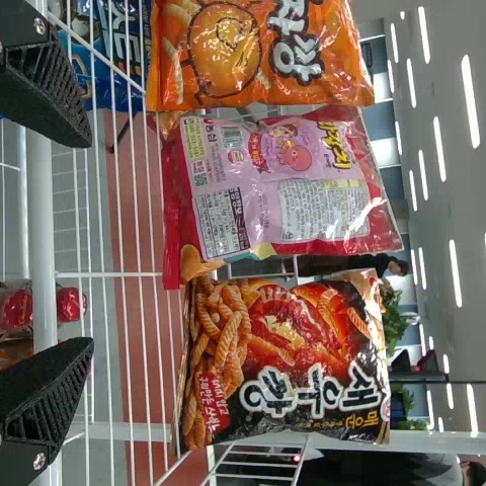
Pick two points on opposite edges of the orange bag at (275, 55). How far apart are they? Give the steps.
Actual size ≈ 20.3 cm
Edge pixels: (153, 55), (360, 55)
Size in the image = 360 - 153 = 207 px
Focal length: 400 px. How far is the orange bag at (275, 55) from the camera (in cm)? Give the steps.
Depth = focal length * actual size / size in the image = 400 * 20.3 / 207 = 39.2 cm
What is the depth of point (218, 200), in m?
0.34
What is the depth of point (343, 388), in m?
0.36
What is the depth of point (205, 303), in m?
0.37
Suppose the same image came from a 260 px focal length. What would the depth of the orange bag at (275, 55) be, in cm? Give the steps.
Depth = focal length * actual size / size in the image = 260 * 20.3 / 207 = 25.5 cm
